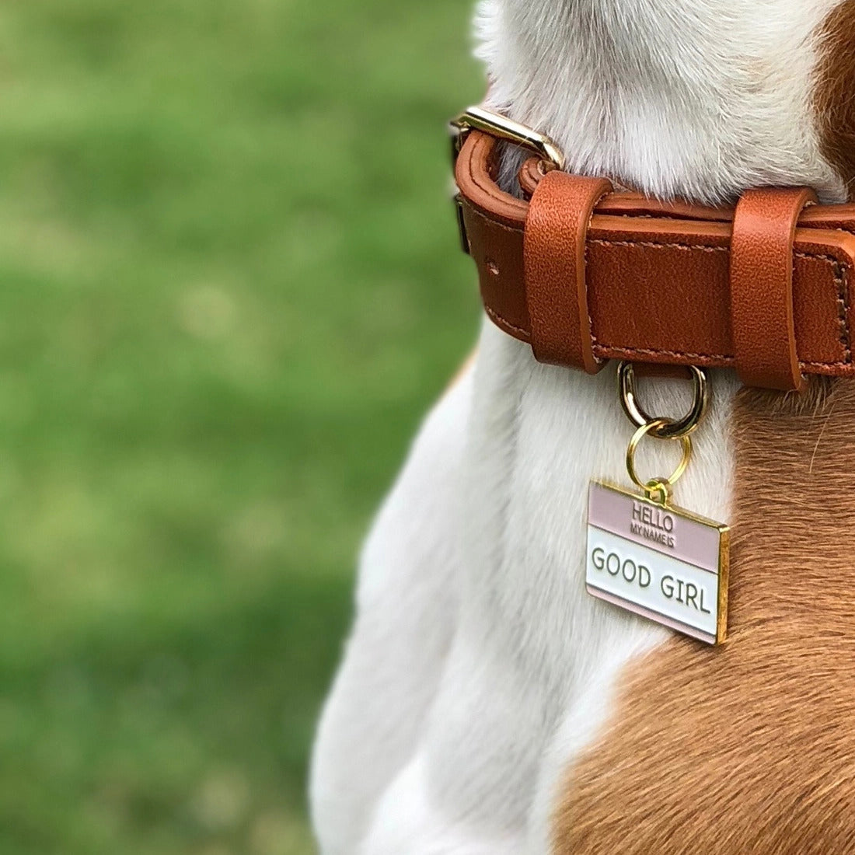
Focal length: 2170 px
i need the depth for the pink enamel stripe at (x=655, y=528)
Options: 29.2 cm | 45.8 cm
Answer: 45.8 cm
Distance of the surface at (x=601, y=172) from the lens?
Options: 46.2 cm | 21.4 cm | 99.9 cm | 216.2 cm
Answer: 46.2 cm
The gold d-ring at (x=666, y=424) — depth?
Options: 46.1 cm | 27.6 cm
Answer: 46.1 cm
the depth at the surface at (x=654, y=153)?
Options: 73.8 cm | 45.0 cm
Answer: 45.0 cm
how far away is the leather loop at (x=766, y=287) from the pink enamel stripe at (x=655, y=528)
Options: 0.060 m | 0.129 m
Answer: 0.060 m
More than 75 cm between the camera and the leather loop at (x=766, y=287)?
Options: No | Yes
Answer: No
